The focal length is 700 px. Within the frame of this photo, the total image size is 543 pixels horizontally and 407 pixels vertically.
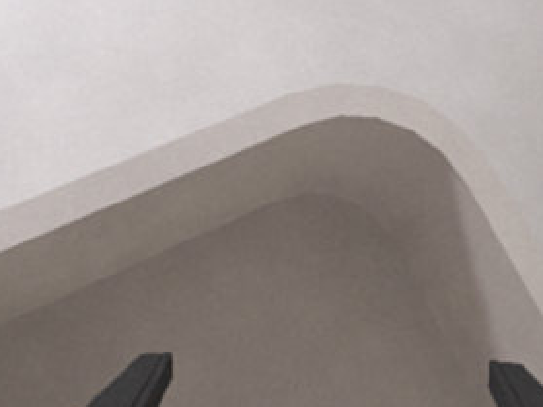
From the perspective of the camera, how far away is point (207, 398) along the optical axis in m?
0.197

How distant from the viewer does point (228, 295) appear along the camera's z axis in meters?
0.205

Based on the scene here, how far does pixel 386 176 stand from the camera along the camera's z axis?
0.184 metres

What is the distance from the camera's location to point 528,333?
0.156 m

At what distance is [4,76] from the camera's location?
219mm

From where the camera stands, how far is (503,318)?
165 millimetres

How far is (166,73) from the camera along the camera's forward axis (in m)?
0.225
